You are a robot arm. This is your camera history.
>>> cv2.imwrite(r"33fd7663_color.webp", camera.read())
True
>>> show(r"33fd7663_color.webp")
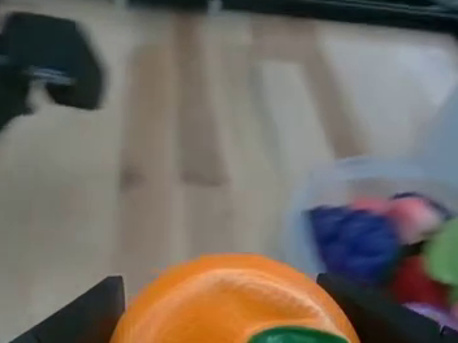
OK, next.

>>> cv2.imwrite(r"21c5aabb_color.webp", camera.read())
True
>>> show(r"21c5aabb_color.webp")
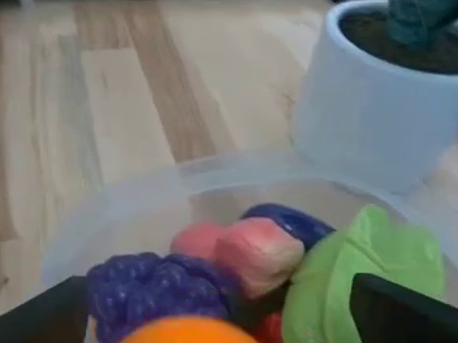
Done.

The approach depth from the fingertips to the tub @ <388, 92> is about 12cm.
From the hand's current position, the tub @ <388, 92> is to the right.
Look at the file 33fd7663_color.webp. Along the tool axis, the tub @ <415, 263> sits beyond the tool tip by 12cm.
